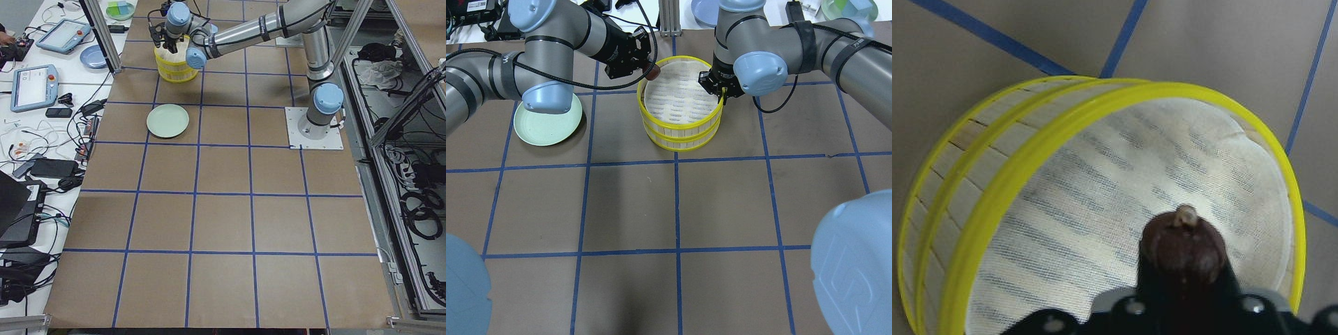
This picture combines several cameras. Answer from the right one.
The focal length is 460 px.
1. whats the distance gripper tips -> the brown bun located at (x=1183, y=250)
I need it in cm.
2.8
